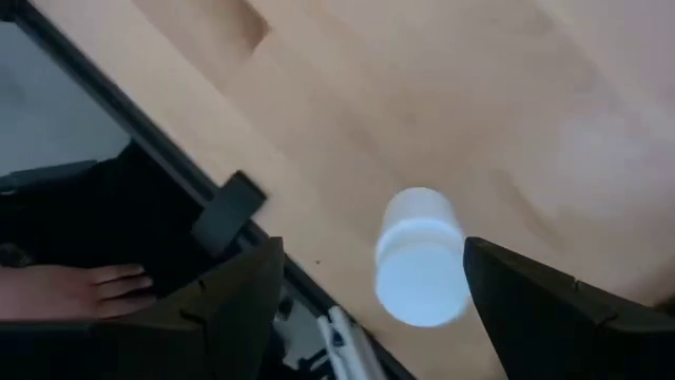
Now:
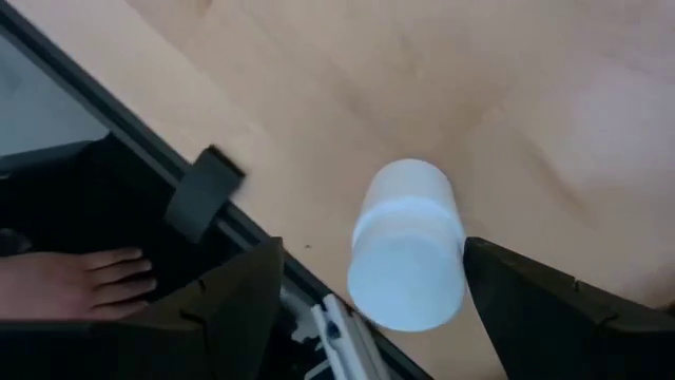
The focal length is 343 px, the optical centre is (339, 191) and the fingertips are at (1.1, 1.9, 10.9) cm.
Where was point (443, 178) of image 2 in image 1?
[447, 203]
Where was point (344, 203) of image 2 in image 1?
[357, 225]
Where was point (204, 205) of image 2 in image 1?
[228, 222]
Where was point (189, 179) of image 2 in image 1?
[216, 200]
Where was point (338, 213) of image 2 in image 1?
[351, 234]
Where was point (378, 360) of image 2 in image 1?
[377, 367]
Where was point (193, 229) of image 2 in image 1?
[216, 243]
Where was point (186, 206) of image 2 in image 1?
[211, 223]
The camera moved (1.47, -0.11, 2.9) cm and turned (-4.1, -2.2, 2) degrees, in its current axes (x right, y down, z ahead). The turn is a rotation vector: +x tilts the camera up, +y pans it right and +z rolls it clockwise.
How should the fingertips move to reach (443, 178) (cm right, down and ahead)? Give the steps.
Match in image 1: (447, 203)
Lens distortion: small, but the parallax is too slight for a reliable depth
Depth by eye ≈ 15.9 cm
Right of the camera = (x - centre x) × depth / focal length = (443 - 339) × 15.9 / 343 = 4.8 cm
Down from the camera = (y - centre y) × depth / focal length = (178 - 191) × 15.9 / 343 = -0.6 cm
From the fingertips = (right, down, depth) - fingertips = (4.8, -0.6, 15.9) - (1.1, 1.9, 10.9) = (3.7, -2.5, 5.0) cm
Between the fingers? no
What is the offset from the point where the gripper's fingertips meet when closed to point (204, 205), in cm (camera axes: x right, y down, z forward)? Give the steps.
Match in image 1: (228, 222)
Lens distortion: small
Corrected for the turn = (228, 222) rotated by (4.1, 2.2, -2) degrees = (244, 201)
Parallax in x = 244 - 204 = 40 px
Pixels from centre = 244 - 339 = -95 px
Depth = (focal length × move right - pixels from centre × move ahead) / parallax = (343 × 1.47 - (-95) × 2.9) / 40 = (504.21 - (-275.5)) / 40 = 779.71 / 40 = 19.5 cm
Right of the camera = (x - centre x) × depth / focal length = (204 - 339) × 19.5 / 343 = -7.7 cm
Down from the camera = (y - centre y) × depth / focal length = (205 - 191) × 19.5 / 343 = 0.8 cm
From the fingertips = (right, down, depth) - fingertips = (-7.7, 0.8, 19.5) - (1.1, 1.9, 10.9) = (-8.8, -1.1, 8.6) cm
Between the fingers? no
